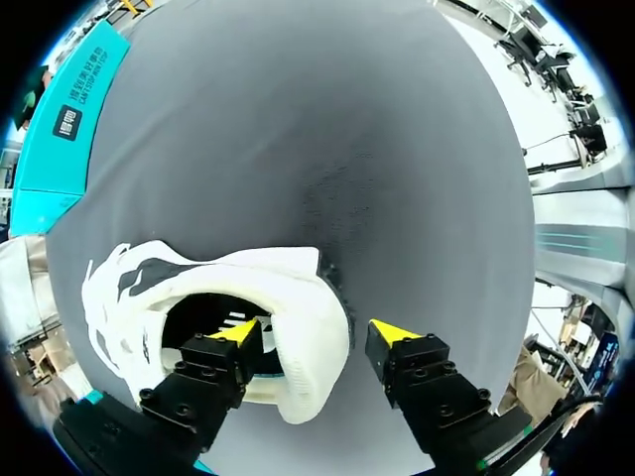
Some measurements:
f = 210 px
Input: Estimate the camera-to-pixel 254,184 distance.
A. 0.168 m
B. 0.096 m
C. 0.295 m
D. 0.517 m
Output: A
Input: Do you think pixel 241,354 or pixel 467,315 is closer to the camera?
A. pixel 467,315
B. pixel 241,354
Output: B
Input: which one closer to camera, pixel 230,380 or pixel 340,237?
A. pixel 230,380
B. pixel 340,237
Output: A
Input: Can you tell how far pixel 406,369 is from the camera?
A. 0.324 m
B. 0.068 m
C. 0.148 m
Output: B
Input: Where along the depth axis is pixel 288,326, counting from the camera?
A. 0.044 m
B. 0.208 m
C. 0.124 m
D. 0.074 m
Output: D
